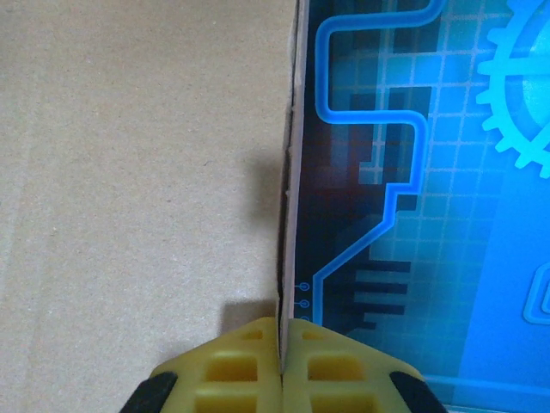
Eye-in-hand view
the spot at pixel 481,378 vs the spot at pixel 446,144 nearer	The spot at pixel 446,144
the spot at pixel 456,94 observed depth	0.429 m
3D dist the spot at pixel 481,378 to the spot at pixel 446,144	0.440 m
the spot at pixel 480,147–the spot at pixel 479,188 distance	0.058 m
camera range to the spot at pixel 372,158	0.480 m
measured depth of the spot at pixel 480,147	0.449 m
